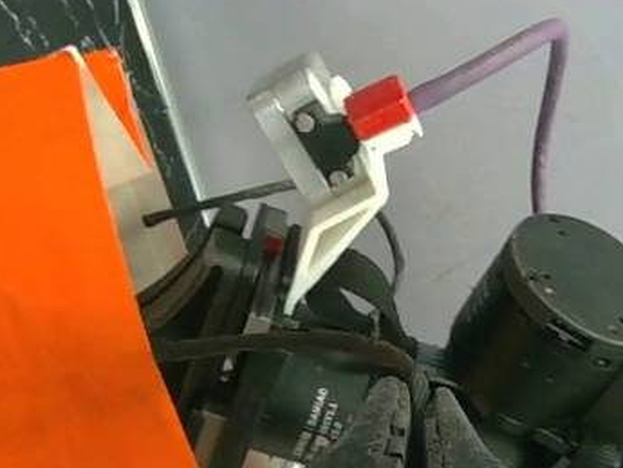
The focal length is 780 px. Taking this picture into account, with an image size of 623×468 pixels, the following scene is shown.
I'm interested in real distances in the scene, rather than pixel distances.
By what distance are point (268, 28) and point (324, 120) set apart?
0.41 metres

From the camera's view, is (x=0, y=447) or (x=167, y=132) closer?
(x=0, y=447)

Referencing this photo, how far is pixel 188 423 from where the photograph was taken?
0.859 feet

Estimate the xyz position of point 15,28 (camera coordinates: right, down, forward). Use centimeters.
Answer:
(-18.3, -12.8, 53.5)

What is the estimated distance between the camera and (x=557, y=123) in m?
0.55

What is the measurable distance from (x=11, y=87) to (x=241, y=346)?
3.89 inches

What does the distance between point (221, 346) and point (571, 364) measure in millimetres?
110

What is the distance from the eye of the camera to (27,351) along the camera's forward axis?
0.19m

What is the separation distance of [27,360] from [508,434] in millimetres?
154

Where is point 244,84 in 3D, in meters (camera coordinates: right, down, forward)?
(-0.050, -0.119, 0.657)

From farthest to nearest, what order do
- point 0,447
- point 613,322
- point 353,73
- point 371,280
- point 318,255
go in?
point 353,73, point 371,280, point 318,255, point 613,322, point 0,447

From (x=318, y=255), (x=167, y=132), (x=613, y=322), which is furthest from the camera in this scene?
(x=167, y=132)

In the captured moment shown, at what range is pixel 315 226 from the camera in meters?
0.25

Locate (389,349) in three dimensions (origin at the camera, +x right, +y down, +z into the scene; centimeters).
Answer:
(2.7, 4.0, 26.8)

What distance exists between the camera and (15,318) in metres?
0.19

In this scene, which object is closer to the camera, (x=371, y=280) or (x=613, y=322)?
(x=613, y=322)

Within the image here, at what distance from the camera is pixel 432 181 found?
608mm

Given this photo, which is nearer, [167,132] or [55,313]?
[55,313]

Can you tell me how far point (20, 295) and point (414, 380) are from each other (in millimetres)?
131

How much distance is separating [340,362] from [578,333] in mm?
84

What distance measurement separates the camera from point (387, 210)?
0.64 meters

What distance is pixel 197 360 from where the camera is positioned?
0.849ft

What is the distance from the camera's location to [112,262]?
190 millimetres
